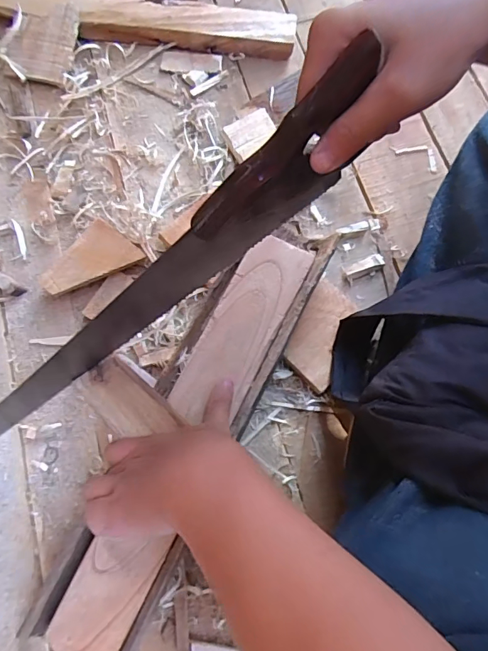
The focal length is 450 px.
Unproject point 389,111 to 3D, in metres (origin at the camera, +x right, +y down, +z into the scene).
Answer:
(0.074, -0.110, 0.221)

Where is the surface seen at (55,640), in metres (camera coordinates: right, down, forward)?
(-0.145, 0.240, 0.358)

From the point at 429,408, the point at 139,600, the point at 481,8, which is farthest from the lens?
the point at 139,600

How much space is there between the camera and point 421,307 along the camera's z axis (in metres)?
0.368

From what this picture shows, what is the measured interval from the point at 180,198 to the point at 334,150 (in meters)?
0.307

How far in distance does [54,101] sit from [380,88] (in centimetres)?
47.8

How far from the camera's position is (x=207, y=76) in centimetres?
54.7

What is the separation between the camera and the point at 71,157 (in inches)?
20.23

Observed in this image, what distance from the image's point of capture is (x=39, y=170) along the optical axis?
1.686ft

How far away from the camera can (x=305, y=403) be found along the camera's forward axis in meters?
0.457

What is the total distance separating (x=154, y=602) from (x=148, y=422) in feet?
0.462

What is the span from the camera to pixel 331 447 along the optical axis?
1.492 feet

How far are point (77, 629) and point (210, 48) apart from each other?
0.633 m

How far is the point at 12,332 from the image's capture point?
46.8cm

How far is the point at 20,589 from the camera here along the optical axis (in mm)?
407

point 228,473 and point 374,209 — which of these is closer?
point 228,473

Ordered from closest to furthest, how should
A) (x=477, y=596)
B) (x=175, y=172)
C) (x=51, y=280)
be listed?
(x=477, y=596) < (x=51, y=280) < (x=175, y=172)

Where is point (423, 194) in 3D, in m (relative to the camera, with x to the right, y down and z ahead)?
(0.215, -0.160, 0.532)

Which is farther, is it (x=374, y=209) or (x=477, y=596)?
(x=374, y=209)

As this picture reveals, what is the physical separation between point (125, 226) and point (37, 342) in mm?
153

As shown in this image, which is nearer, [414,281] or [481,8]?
[481,8]

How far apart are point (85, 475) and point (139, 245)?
238 millimetres

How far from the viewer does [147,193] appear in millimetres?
512
